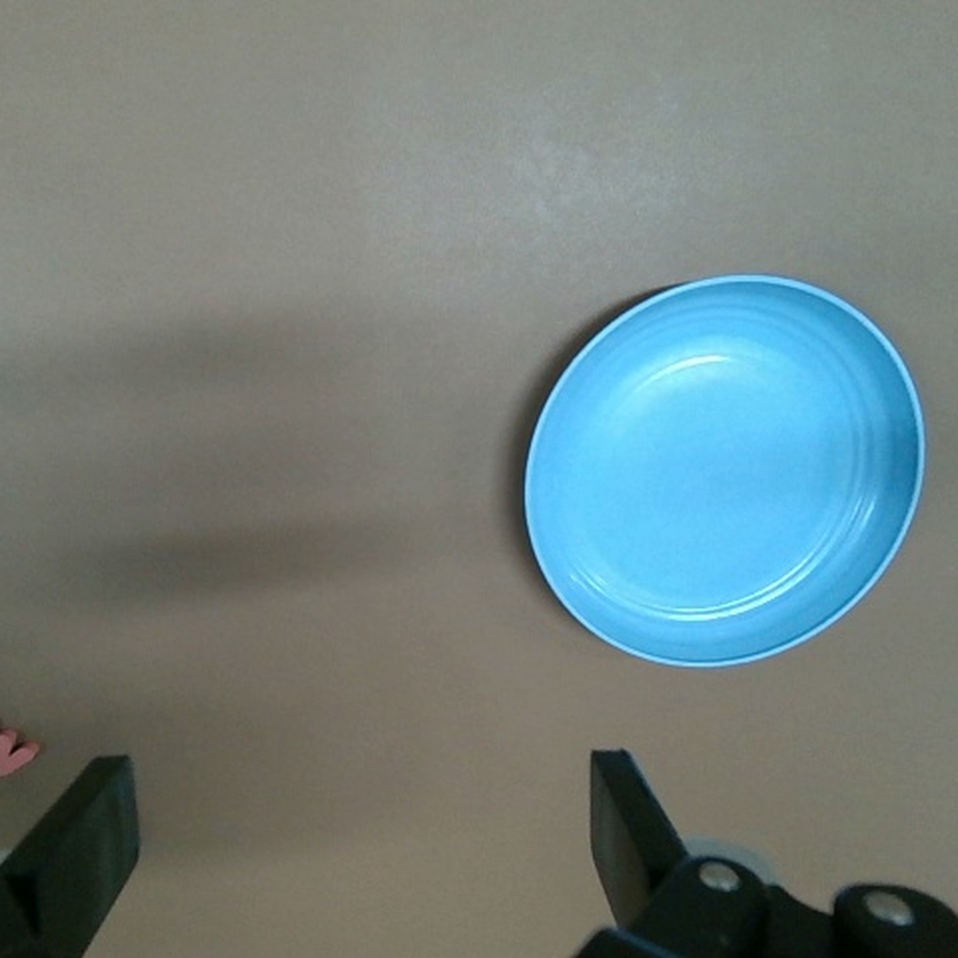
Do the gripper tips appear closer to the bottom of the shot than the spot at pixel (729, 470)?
yes
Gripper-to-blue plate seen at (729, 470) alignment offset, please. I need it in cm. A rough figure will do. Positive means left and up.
[-17, +4]
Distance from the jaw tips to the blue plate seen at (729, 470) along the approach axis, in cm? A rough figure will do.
23
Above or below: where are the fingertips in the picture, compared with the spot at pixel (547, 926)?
above
